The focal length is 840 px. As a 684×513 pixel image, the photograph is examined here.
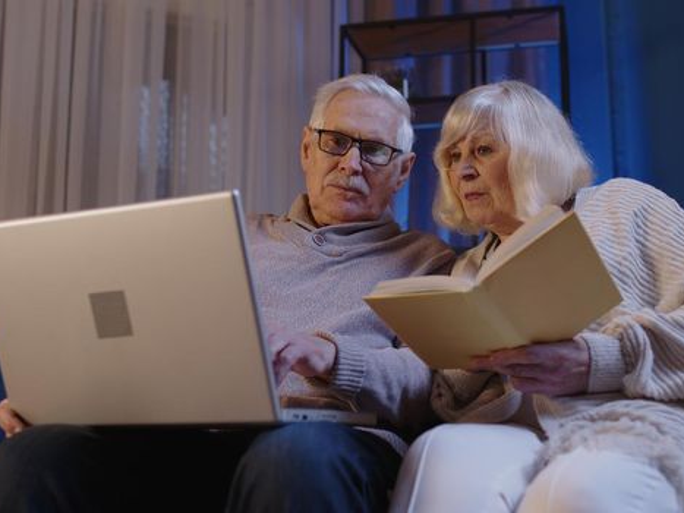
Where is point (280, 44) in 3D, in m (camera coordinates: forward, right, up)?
(2.50, -0.18, 0.63)

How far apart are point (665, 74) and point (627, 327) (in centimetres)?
163

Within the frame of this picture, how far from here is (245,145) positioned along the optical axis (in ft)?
8.06

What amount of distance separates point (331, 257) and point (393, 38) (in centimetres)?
109

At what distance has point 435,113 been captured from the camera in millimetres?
2401

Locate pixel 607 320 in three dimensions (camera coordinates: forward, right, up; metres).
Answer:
(1.16, 0.37, -0.09)

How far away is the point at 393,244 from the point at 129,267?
699mm

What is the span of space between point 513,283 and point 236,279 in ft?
1.00

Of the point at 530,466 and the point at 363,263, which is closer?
the point at 530,466

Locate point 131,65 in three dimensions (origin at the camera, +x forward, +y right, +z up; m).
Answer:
(2.34, -0.58, 0.53)

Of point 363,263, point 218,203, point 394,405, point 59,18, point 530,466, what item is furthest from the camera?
point 59,18

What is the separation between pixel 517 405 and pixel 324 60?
1592 millimetres

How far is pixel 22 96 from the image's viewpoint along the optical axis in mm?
2224

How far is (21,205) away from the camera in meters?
2.20

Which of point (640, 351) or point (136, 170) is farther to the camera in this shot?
point (136, 170)

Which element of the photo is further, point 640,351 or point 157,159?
point 157,159

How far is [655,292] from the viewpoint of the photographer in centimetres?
120

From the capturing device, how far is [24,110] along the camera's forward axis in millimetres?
2220

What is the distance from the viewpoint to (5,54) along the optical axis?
7.27ft

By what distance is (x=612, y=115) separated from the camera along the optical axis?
98.3 inches

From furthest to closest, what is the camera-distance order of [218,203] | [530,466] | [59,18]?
[59,18] > [530,466] > [218,203]

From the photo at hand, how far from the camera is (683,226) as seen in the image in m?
1.22

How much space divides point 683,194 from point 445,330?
5.39 feet
